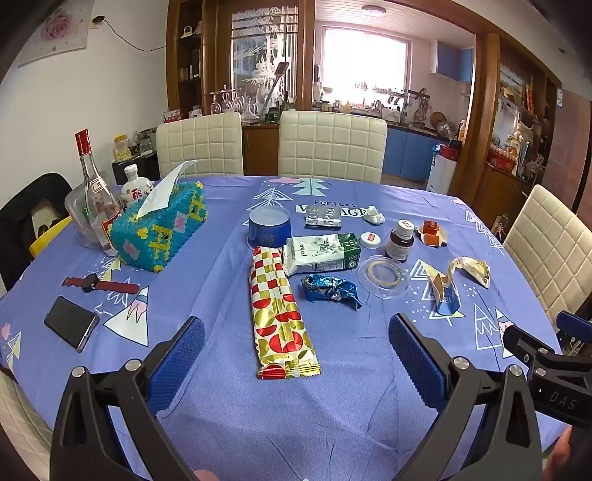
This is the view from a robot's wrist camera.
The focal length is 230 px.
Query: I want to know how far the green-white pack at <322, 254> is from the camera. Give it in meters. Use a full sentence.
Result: Relative to the camera, the green-white pack at <322, 254> sits at a depth of 0.346m.
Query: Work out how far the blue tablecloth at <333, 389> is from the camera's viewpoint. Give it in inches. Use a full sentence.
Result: The distance between the lens and the blue tablecloth at <333, 389> is 8.4in.
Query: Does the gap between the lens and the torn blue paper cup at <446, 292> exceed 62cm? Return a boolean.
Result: False
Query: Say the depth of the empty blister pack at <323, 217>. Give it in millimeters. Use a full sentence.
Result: The empty blister pack at <323, 217> has a depth from the camera of 475mm.
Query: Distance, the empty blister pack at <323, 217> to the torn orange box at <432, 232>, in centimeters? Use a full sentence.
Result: The empty blister pack at <323, 217> and the torn orange box at <432, 232> sit about 24.6cm from each other.
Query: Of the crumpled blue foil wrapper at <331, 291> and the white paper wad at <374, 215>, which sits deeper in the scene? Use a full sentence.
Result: Comparing the white paper wad at <374, 215> and the crumpled blue foil wrapper at <331, 291>, the more distant object is the white paper wad.
